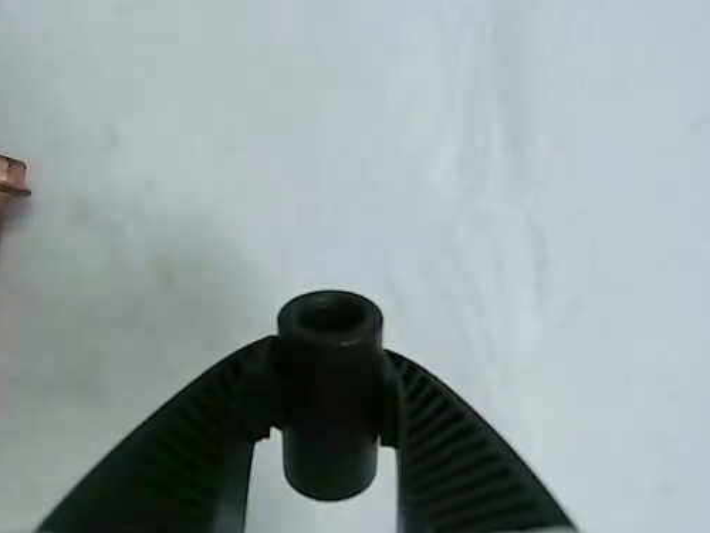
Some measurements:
### How much depth separates the black sleeve located at 327,343 from the surface at 320,132?
approx. 6.7 centimeters

### Could you work out the distance between the black sleeve located at 327,343 and the surface at 577,218?
approx. 9.9 centimeters

### What's the camera depth reading for the surface at 462,196?
approx. 18.3 centimeters

